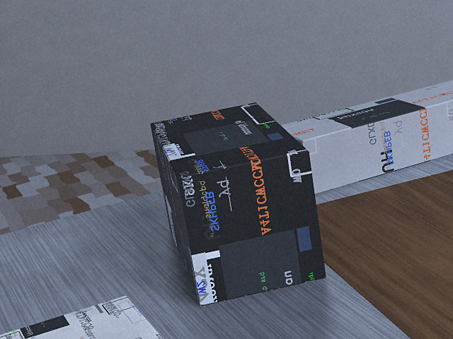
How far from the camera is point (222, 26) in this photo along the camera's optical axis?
3.184 metres

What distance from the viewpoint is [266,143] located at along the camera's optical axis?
1.642 ft

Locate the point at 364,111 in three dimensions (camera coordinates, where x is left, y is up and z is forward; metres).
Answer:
(-0.095, 0.040, 0.654)

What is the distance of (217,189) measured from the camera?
0.473 meters

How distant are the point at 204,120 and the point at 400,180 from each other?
5.68 inches

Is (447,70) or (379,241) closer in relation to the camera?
(379,241)

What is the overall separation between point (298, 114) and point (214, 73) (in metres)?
0.321

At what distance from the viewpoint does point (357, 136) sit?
0.626 meters

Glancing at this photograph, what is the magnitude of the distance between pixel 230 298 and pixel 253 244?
1.22 inches

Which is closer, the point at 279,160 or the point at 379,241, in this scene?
the point at 279,160

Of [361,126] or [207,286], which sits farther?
[361,126]

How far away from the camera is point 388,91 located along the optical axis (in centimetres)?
306.7

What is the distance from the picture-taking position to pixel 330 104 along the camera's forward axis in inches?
123.93

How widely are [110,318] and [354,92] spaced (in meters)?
2.678

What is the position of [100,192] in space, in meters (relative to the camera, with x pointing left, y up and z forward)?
(0.404, -0.074, 3.043)

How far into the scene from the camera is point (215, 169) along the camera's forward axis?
47.1 centimetres

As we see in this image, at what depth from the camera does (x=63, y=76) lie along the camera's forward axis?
3458 mm
